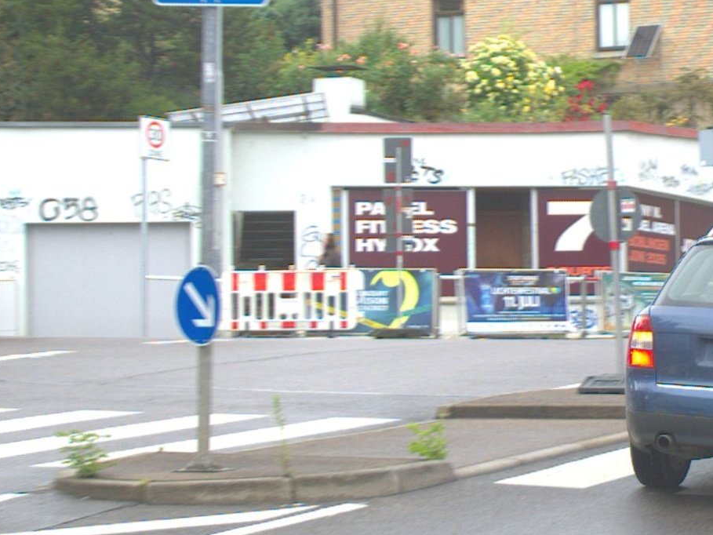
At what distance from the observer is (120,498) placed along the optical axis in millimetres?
13703

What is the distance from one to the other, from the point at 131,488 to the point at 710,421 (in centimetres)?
296

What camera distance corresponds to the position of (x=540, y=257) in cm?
4490

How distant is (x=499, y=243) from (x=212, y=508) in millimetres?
30510

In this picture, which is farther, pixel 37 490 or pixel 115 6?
pixel 115 6

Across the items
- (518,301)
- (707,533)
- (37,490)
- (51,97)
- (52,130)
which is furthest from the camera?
(51,97)

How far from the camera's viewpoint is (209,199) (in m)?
42.3

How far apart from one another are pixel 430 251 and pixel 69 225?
586 cm

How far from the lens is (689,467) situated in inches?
531

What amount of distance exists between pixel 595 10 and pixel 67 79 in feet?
86.8

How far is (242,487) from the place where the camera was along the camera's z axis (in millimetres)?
13490

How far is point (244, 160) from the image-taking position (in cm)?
4223

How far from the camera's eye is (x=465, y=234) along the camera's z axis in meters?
43.8

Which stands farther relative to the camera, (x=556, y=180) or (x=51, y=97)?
(x=51, y=97)

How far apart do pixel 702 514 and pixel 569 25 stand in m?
57.4

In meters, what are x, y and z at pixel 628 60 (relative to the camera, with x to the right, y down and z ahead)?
(7.03, -5.33, 69.31)

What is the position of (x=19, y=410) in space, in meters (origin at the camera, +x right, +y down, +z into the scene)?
(-2.48, 1.05, 19.87)

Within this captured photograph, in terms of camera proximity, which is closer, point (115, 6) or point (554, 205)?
point (554, 205)

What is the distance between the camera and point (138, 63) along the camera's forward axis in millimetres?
46946

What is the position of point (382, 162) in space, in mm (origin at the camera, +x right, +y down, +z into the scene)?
(423, -1692, 43647)

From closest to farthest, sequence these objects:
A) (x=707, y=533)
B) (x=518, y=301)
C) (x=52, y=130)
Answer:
1. (x=707, y=533)
2. (x=518, y=301)
3. (x=52, y=130)

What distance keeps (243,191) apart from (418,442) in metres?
25.5

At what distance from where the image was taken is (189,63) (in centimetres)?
4979
